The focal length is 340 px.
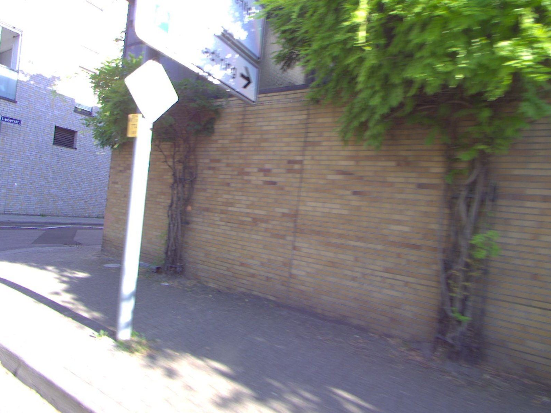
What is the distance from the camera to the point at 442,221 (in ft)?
11.7

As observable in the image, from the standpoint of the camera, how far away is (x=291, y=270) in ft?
15.0

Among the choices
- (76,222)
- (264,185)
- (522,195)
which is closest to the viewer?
(522,195)

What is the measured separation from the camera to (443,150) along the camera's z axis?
12.4 feet

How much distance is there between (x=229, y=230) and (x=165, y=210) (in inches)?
59.3

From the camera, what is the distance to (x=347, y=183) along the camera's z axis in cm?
432

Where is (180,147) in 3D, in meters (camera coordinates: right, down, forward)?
(-1.66, -0.99, 5.88)

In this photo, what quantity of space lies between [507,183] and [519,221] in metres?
0.38

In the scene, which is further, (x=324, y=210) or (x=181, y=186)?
(x=181, y=186)

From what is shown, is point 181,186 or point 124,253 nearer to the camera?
point 181,186

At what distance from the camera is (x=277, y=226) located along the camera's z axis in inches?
187

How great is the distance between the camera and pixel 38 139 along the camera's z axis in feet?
45.2

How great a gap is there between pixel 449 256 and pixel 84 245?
874cm

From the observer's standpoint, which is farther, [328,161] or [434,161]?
[328,161]

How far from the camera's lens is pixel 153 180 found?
607 cm

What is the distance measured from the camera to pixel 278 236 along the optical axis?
4.75m

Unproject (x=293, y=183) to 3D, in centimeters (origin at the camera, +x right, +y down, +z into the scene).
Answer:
(24, -30, 469)

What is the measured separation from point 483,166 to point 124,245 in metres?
5.95

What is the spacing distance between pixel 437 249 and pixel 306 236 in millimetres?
1547

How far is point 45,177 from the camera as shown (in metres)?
14.1

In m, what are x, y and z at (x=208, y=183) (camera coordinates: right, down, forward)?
(-1.11, -0.37, 5.51)

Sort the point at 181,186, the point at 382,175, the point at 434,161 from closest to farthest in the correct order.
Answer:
the point at 434,161 → the point at 382,175 → the point at 181,186

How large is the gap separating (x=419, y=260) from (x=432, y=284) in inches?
10.7
